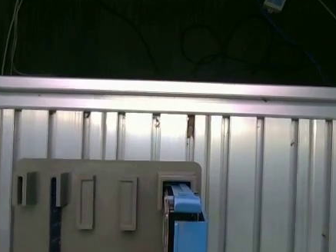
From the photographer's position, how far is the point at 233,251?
33.5 centimetres

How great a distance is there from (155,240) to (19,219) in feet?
0.506

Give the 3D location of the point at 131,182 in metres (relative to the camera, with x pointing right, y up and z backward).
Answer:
(-0.039, -0.062, -0.328)

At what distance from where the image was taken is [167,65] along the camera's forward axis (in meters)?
1.213

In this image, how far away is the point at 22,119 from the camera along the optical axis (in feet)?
1.161

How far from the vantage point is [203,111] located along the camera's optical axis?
353 mm

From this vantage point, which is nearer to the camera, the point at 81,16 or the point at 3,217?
the point at 3,217

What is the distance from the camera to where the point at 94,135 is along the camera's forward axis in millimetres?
351

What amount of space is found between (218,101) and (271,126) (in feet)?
0.220

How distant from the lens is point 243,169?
34.7 cm

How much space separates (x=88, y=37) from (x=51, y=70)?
19.4 centimetres

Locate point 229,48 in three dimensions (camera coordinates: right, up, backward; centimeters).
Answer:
(24.1, 30.0, -121.6)

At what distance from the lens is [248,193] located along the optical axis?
1.127ft

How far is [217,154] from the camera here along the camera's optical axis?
1.143ft

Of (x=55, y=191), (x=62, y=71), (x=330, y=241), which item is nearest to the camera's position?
(x=55, y=191)

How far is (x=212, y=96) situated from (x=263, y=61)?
0.941 meters

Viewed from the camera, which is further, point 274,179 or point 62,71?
point 62,71

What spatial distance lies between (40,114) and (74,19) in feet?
3.271

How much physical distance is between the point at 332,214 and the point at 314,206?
0.022m

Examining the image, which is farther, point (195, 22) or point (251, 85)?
point (195, 22)

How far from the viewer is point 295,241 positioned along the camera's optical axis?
1.106 feet

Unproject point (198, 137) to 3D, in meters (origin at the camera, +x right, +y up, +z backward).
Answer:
(0.035, -0.014, -0.351)

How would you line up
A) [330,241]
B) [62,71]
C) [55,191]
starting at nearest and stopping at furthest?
1. [55,191]
2. [330,241]
3. [62,71]
